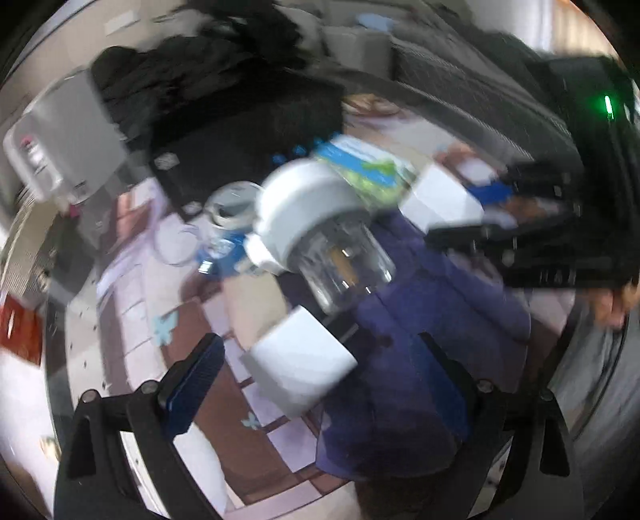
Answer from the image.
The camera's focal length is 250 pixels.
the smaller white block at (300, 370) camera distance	100 mm
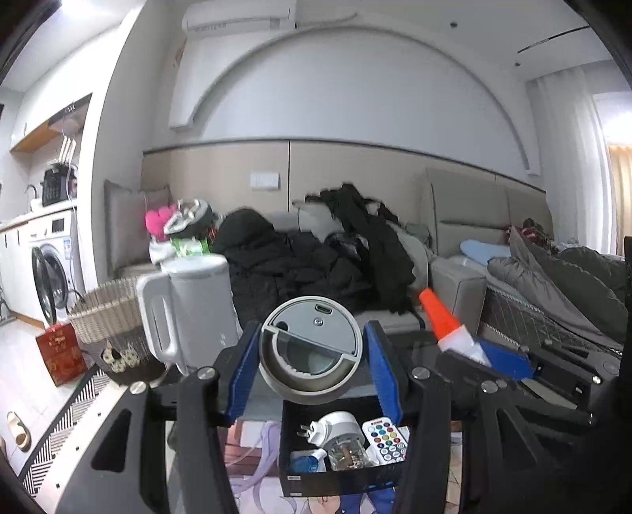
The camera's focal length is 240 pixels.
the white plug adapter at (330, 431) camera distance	235 mm
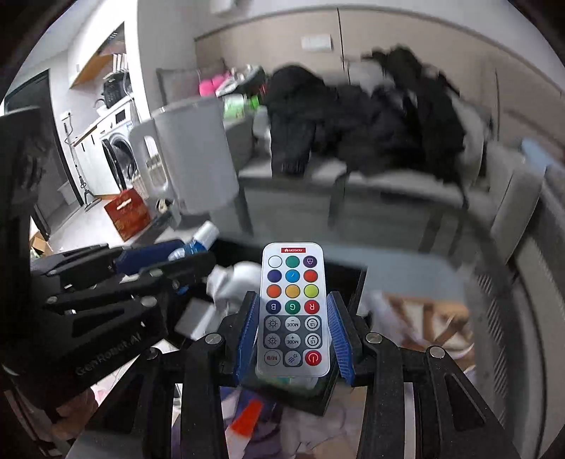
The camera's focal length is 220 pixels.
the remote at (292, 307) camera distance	118 mm
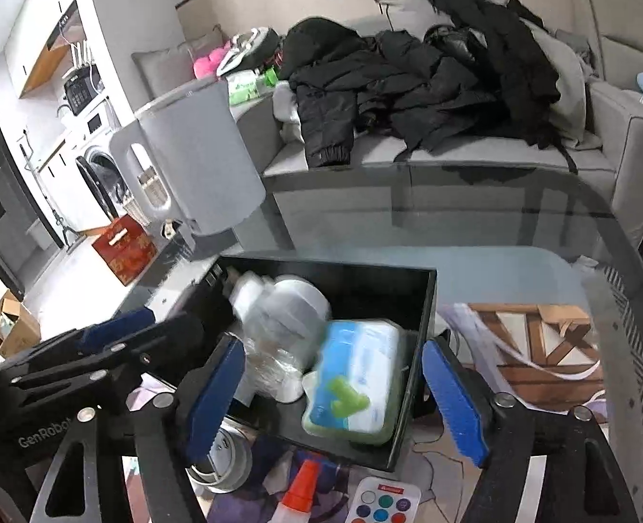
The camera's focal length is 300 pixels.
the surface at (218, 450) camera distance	165 mm
